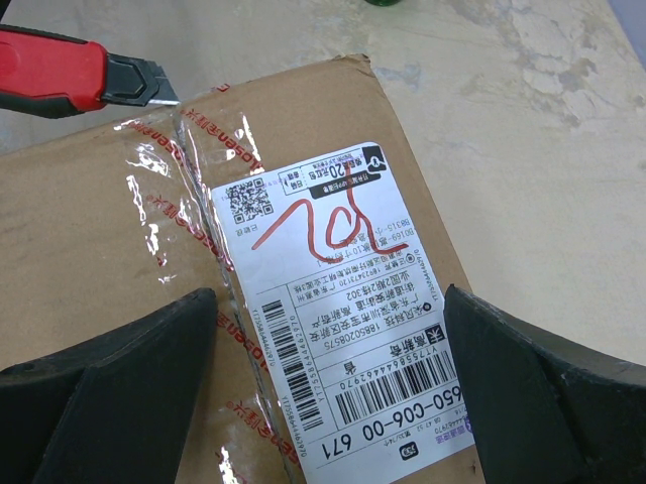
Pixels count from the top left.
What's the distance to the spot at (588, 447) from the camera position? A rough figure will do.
7 cm.
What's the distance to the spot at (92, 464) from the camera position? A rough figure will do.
7 cm.
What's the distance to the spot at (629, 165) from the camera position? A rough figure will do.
39 cm.
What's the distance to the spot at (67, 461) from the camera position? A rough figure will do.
7 cm.
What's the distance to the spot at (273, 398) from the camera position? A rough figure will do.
15 cm.
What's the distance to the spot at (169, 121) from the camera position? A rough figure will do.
17 cm.
